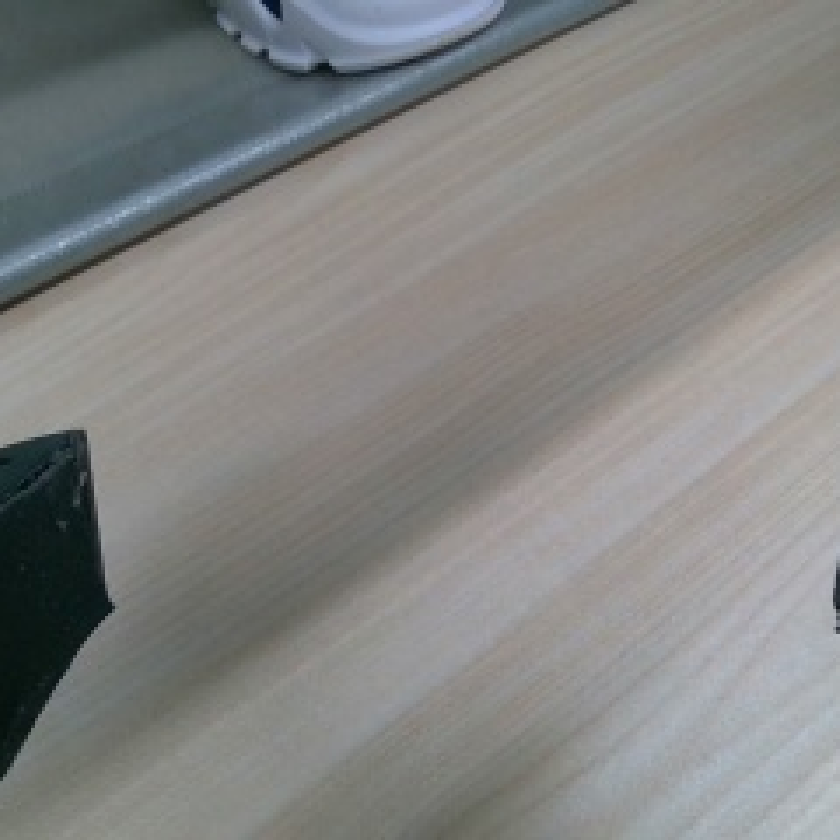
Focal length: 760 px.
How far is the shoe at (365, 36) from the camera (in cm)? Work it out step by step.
Physical span ≈ 6.9 cm
Opposite edges: (236, 36), (467, 36)
Span in the image = 467 - 236 = 231 px
Depth = focal length × physical span / span in the image = 760 × 6.9 / 231 = 22.7 cm
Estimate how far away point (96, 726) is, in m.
0.139
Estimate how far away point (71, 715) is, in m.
0.140
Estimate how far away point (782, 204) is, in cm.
21.5
